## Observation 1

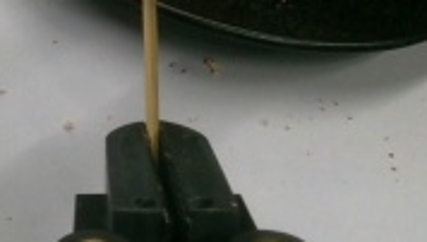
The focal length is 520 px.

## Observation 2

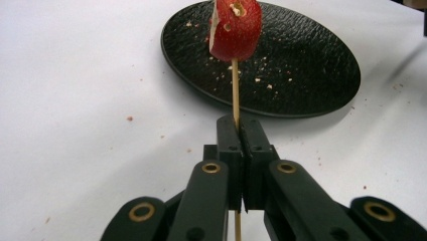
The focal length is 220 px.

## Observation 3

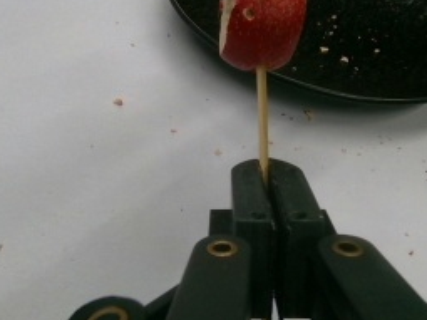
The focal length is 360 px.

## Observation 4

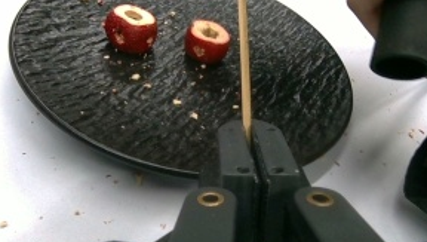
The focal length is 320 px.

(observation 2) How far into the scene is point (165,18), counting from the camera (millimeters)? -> 285 mm
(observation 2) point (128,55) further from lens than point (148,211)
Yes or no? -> yes
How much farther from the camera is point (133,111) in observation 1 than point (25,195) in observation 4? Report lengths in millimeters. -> 26 mm
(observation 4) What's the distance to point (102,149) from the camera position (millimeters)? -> 132 mm
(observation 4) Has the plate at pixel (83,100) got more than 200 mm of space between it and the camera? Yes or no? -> no
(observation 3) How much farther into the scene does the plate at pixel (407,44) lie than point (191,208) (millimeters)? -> 78 mm
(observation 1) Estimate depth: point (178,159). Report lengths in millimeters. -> 84 mm
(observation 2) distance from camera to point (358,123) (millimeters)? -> 205 mm
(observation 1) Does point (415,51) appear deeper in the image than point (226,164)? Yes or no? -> yes
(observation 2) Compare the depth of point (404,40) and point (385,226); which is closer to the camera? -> point (385,226)
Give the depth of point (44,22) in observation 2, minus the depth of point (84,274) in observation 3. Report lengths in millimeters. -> 121 mm
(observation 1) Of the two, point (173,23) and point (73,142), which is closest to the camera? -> point (73,142)
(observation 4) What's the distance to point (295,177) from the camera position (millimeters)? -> 73 mm
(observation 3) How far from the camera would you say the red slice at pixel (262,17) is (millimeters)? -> 80 mm
